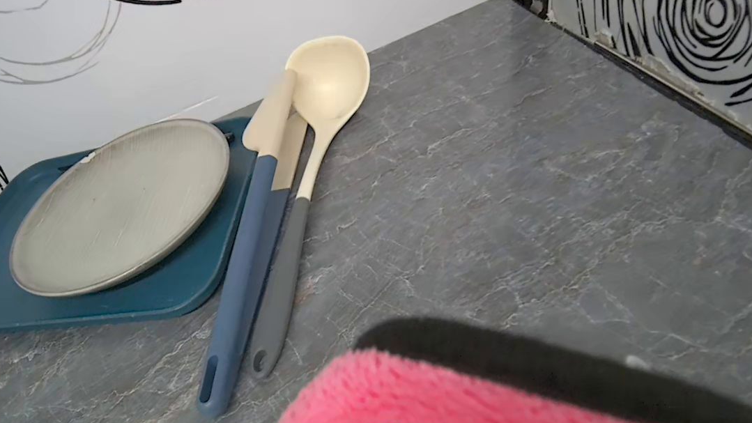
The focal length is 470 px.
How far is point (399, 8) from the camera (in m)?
0.505
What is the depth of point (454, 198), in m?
0.323
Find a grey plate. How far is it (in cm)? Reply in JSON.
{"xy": [128, 202], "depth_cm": 41.9}
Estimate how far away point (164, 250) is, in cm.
34.5
